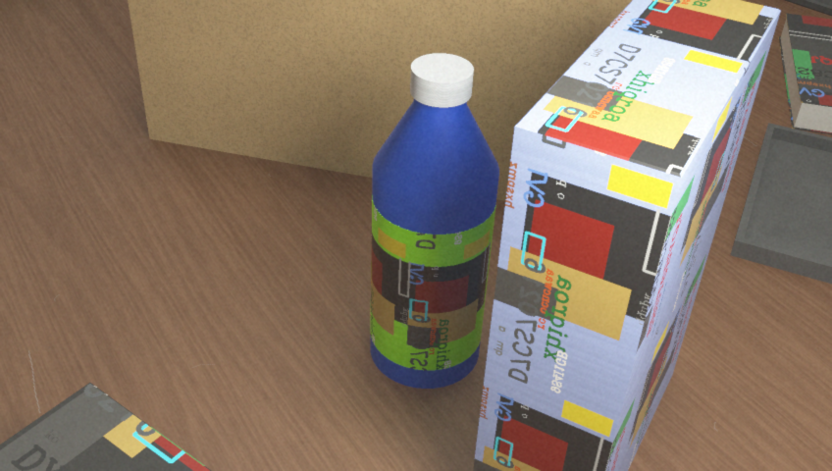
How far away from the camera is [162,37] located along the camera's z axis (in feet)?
2.21

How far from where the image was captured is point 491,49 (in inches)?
24.24

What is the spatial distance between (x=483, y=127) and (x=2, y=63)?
0.45 meters

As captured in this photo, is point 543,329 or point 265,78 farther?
point 265,78

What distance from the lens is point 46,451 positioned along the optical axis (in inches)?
16.23

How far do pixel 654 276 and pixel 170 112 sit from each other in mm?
482

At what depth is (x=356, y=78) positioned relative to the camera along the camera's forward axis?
65.3 cm

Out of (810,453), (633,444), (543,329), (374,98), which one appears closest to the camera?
(543,329)

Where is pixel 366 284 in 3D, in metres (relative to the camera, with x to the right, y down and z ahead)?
(-0.032, 0.031, 0.605)

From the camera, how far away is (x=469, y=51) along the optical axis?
2.035 feet

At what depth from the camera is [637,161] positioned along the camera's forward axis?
30.8 cm

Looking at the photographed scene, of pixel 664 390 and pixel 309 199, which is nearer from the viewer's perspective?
pixel 664 390

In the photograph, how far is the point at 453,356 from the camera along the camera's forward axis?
1.719 ft

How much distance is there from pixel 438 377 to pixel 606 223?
0.23 meters

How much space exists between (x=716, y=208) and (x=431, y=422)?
0.625ft

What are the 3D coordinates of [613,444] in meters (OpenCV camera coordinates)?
(0.082, 0.087, 0.388)

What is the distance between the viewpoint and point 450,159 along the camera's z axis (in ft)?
1.48

